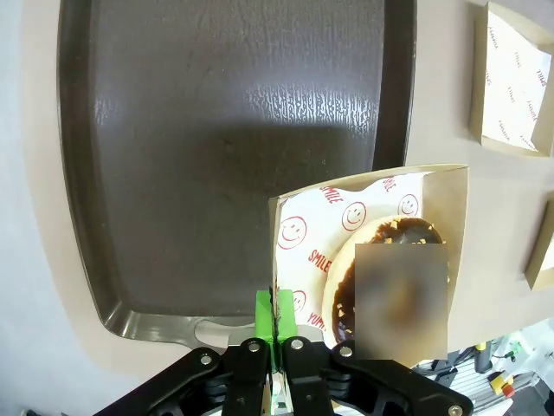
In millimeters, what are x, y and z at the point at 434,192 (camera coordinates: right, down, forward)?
(91, -11, 166)

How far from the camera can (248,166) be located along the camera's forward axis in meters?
0.259

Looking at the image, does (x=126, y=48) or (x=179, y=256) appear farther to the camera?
(x=179, y=256)

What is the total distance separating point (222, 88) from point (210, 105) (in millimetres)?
16

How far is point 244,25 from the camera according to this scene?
21.5 cm

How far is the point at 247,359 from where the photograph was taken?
9.7 centimetres

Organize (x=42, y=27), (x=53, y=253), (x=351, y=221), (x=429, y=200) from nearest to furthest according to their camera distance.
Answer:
1. (x=351, y=221)
2. (x=429, y=200)
3. (x=42, y=27)
4. (x=53, y=253)

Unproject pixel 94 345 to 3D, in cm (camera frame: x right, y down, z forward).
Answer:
(-23.0, 16.9, 32.5)

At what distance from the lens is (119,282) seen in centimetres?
29.3

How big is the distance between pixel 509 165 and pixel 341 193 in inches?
11.24

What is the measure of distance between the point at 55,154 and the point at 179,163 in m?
0.125

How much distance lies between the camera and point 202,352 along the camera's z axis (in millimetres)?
97

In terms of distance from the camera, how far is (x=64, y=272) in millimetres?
283

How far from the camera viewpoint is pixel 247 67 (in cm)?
22.8

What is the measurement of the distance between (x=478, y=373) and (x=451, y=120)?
83.7cm

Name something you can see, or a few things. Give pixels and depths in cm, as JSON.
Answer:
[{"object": "donut", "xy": [344, 295], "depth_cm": 14.5}, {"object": "box wall", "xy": [436, 187], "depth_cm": 16.4}]

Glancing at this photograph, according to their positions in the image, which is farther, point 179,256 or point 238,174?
point 179,256

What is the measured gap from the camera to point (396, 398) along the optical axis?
7.8 centimetres
